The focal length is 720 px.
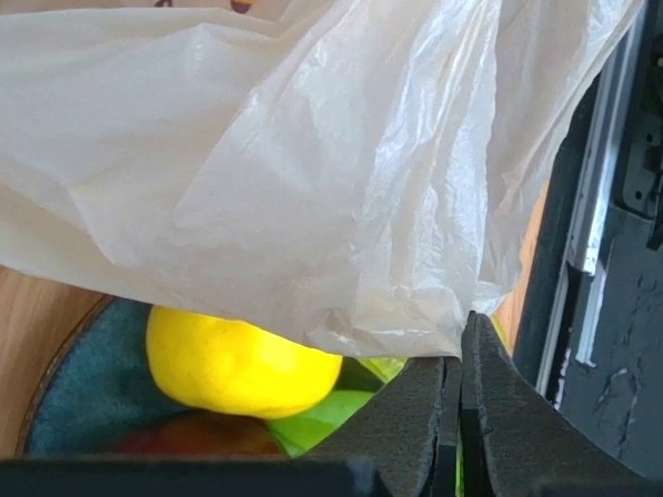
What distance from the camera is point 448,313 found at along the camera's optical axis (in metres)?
0.118

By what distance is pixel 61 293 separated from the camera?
31.8 centimetres

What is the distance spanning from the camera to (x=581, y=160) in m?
0.441

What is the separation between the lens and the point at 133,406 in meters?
0.309

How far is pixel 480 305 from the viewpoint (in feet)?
0.401

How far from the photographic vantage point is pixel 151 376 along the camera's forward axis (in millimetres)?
313

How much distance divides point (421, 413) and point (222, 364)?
7.20 inches

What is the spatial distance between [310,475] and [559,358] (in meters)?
0.421

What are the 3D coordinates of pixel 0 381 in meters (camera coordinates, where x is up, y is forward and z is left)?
(-0.052, 0.310, 0.127)

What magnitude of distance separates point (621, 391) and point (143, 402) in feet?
0.958

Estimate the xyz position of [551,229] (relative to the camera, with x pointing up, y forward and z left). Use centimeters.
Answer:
(1.2, 43.5, -13.7)

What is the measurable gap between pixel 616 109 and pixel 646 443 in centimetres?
22.1

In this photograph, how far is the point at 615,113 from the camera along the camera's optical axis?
1.448 feet

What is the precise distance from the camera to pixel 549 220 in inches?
17.03

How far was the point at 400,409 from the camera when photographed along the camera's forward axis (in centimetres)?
9.5

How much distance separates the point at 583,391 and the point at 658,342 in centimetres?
7.1

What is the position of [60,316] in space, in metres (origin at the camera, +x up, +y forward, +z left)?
(-0.028, 0.318, 0.108)
